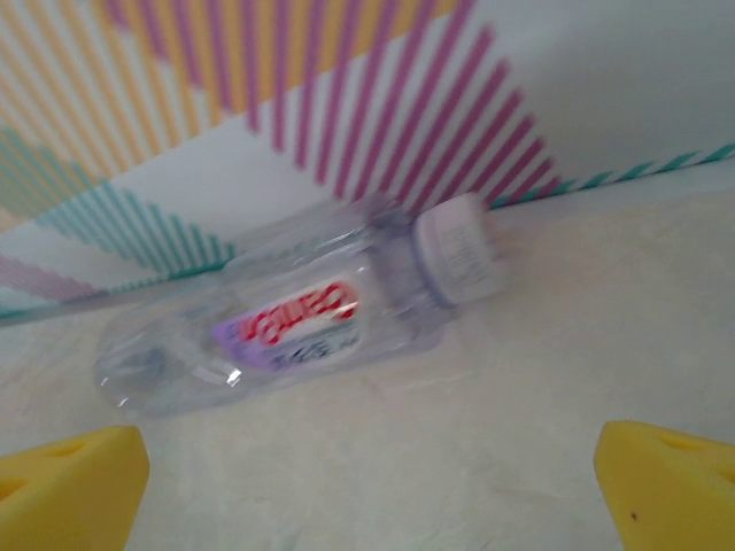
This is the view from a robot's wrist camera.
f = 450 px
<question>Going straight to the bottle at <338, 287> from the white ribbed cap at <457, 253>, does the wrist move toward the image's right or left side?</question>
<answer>left</answer>
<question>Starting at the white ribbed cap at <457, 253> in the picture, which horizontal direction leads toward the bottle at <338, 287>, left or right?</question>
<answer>left</answer>
